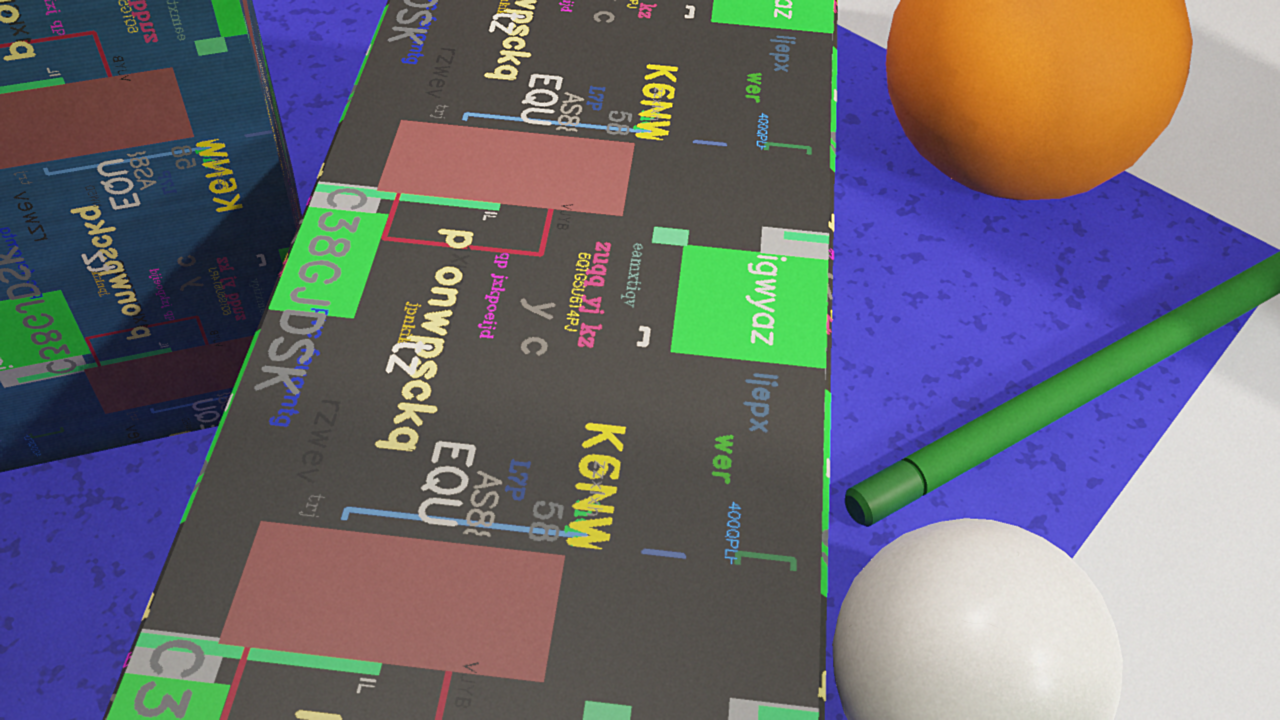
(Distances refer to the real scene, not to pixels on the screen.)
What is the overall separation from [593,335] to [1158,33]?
153 millimetres

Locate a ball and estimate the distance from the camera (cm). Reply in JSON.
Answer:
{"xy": [975, 631], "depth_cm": 17.6}

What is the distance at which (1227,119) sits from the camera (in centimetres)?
31.2

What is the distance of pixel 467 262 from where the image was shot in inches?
6.62

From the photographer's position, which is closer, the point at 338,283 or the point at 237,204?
the point at 338,283

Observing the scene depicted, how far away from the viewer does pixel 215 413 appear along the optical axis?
0.24 metres

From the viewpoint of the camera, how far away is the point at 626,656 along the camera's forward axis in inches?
5.25

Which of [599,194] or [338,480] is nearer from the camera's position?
[338,480]

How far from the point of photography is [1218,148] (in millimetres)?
305

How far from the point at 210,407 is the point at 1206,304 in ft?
0.66

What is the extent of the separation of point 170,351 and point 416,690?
0.12 meters

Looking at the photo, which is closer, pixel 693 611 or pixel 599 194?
pixel 693 611

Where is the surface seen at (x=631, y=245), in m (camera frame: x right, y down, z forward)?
(-0.001, -0.015, 0.171)

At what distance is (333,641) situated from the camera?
0.437ft

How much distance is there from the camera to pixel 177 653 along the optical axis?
132 mm

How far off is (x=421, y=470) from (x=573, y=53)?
80 millimetres

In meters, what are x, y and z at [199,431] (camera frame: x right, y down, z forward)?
(-0.084, 0.014, 0.243)

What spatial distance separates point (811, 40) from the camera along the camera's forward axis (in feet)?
0.66
